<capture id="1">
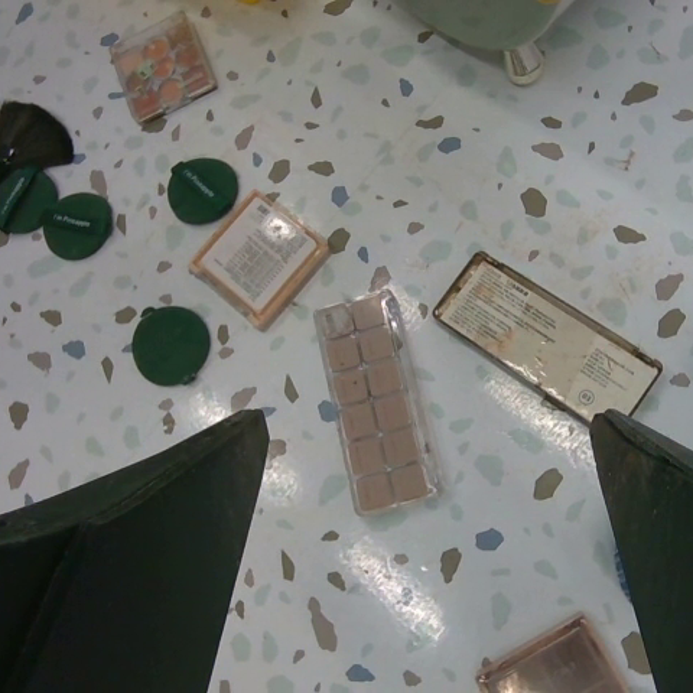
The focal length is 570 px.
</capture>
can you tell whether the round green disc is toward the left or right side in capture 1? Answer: left
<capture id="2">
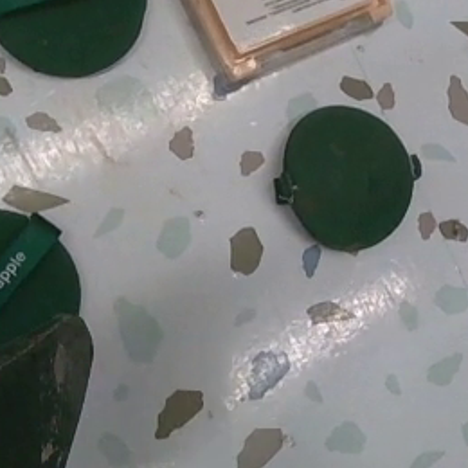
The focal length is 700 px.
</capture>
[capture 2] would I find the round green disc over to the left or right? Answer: right
